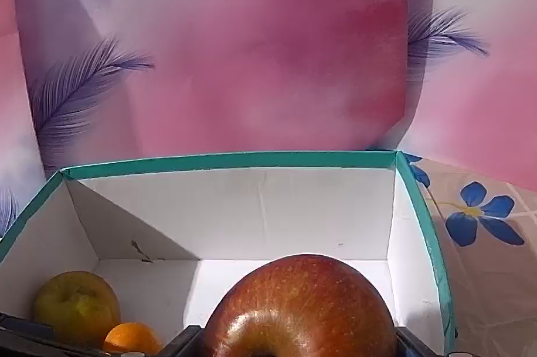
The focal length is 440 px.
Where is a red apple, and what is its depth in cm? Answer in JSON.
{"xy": [296, 353], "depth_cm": 10.8}
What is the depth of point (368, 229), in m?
0.352
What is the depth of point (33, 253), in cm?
29.8
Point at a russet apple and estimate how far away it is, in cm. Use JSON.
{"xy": [75, 304], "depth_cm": 28.3}
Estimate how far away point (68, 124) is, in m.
0.430
